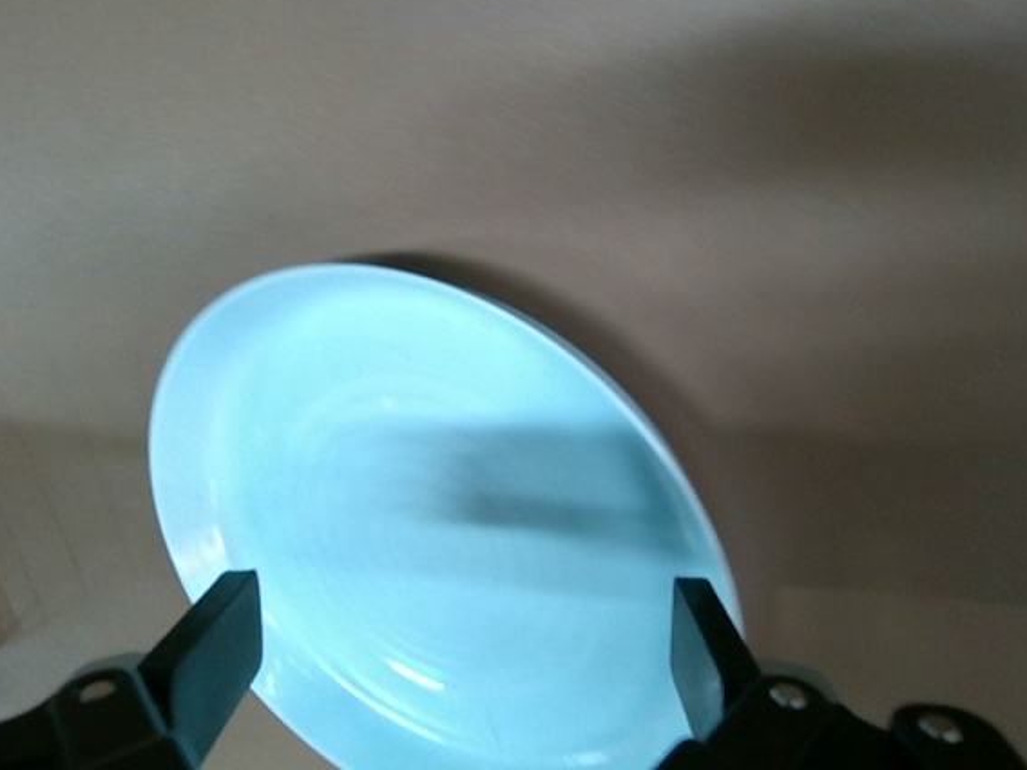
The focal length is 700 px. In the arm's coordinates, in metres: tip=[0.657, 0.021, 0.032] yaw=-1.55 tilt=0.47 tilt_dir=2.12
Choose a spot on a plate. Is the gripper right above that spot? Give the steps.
Plate: at (464, 520)
Where the gripper would land: (522, 524)
Error right in the picture ≈ -0.018 m
Error up in the picture ≈ -0.004 m
Picture right, in the arm's axes = (cos(yaw), sin(yaw)) = (cos(-1.55), sin(-1.55)) = (0.021, -1.000)
Picture up, in the arm's axes = (-sin(yaw), cos(yaw)) = (1.000, 0.021)
Move = error right × picture right + error up × picture up = -0.018 × (0.021, -1.000) + (-0.004) × (1.000, 0.021) = (-0.004, 0.018) m
New position = tip + move = (0.657, 0.021) + (-0.004, 0.018) = (0.653, 0.039) m
Distance to move = √((-0.004)² + 0.018²) = 0.018 m
Lined up (within 0.02 m)? 0.018 < 0.02, so yes
